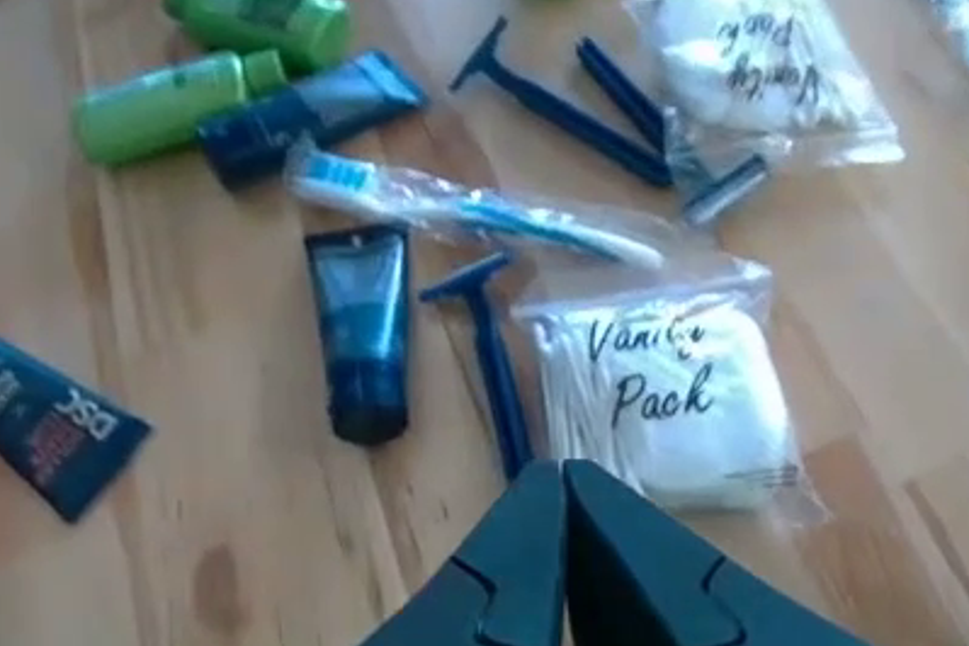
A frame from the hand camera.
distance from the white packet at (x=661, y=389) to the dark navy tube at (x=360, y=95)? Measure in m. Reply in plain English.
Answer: Straight-line distance, the white packet at (x=661, y=389) to the dark navy tube at (x=360, y=95): 0.198 m.
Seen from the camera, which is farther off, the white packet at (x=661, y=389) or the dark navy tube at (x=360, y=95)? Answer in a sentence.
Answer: Of the two, the white packet at (x=661, y=389) and the dark navy tube at (x=360, y=95), the farther is the dark navy tube.
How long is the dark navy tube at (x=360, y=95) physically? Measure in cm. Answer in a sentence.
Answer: The span of the dark navy tube at (x=360, y=95) along its longest direction is 10.0 cm.
